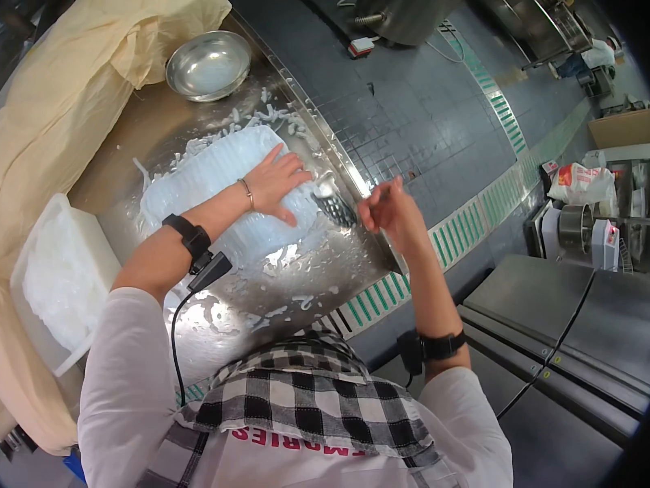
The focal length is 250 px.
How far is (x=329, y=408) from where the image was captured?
0.668 ft

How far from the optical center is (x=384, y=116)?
1.248m

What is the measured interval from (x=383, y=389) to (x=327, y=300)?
0.855 feet

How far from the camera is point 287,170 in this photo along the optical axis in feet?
1.337

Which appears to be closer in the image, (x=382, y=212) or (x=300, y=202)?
(x=382, y=212)

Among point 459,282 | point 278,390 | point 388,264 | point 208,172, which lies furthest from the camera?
point 459,282

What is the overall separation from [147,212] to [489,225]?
1813 mm

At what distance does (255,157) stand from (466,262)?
57.02 inches

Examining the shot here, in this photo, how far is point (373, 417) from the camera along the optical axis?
7.81 inches

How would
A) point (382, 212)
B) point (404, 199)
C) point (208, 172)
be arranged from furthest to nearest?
point (208, 172), point (382, 212), point (404, 199)

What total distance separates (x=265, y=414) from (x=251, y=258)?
315 mm

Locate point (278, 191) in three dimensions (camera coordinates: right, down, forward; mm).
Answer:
(-74, -86, 393)

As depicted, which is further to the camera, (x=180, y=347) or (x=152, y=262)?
(x=180, y=347)

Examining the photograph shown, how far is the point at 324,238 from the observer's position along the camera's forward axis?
0.474m

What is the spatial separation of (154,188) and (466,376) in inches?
24.09

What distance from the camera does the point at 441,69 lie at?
4.438ft

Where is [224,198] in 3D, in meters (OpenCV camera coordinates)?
(-0.145, -0.067, 0.338)

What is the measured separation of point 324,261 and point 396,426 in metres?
0.335

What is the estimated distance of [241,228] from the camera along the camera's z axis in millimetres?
437

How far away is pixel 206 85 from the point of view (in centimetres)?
38.1

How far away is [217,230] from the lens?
1.018 feet

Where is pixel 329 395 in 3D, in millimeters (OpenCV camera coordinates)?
(7, 153, 220)

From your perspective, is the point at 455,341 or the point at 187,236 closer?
the point at 187,236
